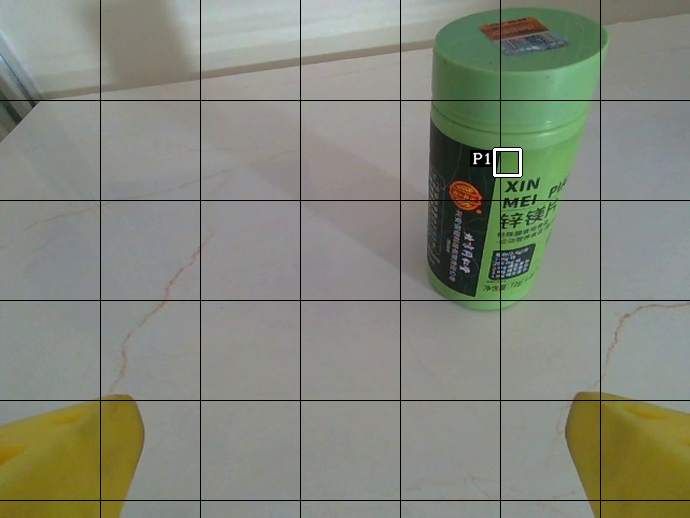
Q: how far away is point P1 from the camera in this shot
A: Roughly 13.0 centimetres.
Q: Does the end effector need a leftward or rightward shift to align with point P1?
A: Right, I think.
